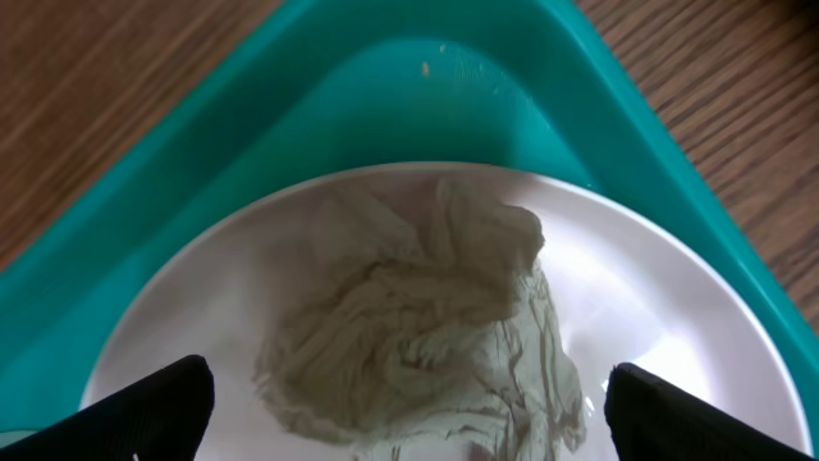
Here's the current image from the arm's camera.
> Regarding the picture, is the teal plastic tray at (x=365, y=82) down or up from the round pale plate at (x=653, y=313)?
up
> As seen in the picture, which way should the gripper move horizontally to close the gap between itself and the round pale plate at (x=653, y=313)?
right
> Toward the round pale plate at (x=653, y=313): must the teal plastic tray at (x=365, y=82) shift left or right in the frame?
right
